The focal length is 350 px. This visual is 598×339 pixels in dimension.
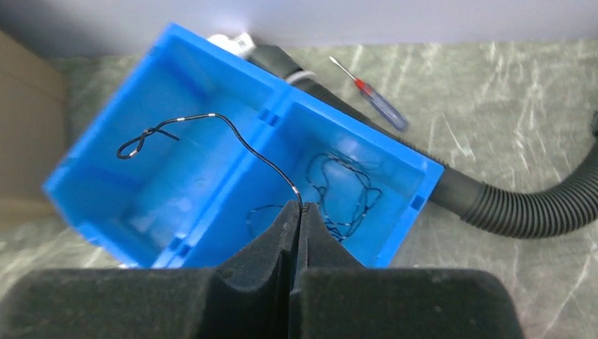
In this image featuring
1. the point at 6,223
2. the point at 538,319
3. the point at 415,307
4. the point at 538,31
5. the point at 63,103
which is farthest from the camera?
the point at 63,103

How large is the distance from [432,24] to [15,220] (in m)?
0.550

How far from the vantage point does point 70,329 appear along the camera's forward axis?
0.101 ft

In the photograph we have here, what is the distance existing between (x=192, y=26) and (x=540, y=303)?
502 mm

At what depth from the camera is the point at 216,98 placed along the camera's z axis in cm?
45.2

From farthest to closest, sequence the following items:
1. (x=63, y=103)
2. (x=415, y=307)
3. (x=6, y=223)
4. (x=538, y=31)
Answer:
(x=63, y=103) → (x=6, y=223) → (x=538, y=31) → (x=415, y=307)

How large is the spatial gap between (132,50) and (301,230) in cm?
48.9

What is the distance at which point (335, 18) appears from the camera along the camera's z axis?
40.3 centimetres

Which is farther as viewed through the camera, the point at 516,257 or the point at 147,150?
the point at 147,150

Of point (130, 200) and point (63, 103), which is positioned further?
point (63, 103)

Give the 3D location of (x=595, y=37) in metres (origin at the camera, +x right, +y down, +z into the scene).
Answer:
(0.352, -0.157, 0.390)

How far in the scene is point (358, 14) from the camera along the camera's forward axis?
1.293 feet

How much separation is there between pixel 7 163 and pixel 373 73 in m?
0.410

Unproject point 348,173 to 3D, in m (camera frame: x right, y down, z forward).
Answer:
(0.057, 0.004, 0.396)

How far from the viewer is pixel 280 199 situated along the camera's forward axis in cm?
40.5

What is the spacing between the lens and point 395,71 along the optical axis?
423 mm

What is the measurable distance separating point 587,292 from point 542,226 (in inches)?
3.56

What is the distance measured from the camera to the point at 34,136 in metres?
0.408

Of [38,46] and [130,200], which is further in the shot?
[38,46]

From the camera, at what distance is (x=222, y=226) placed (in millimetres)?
320

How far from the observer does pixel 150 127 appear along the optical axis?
0.399 m

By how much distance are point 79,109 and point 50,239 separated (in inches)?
6.94

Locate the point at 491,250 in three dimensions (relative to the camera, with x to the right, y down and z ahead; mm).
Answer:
(203, 85, 355)
